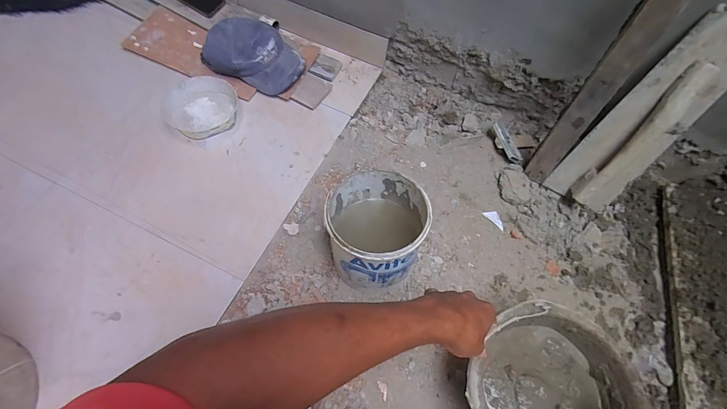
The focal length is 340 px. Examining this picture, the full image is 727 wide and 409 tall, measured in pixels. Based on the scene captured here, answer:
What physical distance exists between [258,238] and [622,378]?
679mm

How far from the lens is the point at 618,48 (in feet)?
1.826

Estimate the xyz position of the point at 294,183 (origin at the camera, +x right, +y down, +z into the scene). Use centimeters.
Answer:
(-15.9, -4.8, 78.0)

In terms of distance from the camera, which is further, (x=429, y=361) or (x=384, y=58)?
(x=384, y=58)

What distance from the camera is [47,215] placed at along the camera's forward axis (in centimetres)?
69.6

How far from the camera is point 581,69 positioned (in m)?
0.719

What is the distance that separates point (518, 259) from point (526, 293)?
76mm

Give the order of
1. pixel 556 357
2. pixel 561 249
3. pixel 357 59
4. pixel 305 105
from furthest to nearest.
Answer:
pixel 357 59 → pixel 305 105 → pixel 561 249 → pixel 556 357

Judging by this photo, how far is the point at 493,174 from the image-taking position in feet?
2.704

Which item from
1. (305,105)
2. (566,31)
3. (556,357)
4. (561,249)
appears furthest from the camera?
(305,105)

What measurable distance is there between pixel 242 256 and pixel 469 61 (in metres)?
0.708

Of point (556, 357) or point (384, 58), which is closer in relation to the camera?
point (556, 357)

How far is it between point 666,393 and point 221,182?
1.005 metres

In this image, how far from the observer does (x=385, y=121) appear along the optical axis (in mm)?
897

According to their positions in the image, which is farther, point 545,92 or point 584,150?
point 545,92

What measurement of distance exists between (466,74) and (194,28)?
0.734m

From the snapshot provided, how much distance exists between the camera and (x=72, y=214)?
27.62 inches

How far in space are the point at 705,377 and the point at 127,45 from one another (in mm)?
1464

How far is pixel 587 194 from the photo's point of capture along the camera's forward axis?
0.729m

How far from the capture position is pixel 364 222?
0.693m

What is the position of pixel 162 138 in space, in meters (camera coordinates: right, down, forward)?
(-0.470, -0.153, 0.786)

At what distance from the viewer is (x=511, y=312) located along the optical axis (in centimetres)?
52.0

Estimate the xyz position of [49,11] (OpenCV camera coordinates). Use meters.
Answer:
(-0.823, -0.505, 0.881)
